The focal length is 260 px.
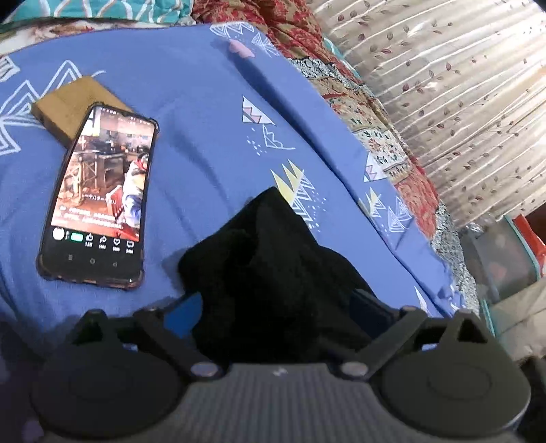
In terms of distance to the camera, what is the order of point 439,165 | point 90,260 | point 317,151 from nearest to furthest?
point 90,260
point 317,151
point 439,165

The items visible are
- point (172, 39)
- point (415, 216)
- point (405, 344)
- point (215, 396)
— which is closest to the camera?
point (215, 396)

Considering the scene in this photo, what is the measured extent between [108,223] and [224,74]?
386 mm

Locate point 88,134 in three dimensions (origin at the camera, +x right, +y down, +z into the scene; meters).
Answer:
(-0.148, -0.077, 0.144)

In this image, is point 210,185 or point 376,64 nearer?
point 210,185

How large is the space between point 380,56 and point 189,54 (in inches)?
41.26

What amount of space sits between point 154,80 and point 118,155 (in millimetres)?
160

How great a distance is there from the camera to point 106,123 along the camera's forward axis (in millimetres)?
159

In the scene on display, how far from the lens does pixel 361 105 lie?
2.261 feet

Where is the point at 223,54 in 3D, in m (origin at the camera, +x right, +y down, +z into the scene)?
(-0.122, -0.392, 0.443)

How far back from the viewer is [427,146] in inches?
45.51

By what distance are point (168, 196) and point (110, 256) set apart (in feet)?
0.248

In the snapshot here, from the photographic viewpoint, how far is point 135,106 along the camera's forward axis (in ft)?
0.670

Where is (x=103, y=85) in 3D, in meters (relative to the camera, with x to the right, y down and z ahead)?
(-0.183, -0.155, 0.183)

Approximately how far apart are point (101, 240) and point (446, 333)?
0.183 meters

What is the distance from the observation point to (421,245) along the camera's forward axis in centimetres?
62.6

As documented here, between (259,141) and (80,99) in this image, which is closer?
(80,99)

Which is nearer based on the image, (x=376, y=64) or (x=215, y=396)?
(x=215, y=396)

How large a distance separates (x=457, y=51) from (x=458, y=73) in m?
0.122

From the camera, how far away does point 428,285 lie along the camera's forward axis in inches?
24.07

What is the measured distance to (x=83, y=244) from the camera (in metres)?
0.121

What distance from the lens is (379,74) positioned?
39.79 inches

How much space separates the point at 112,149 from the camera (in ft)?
0.517
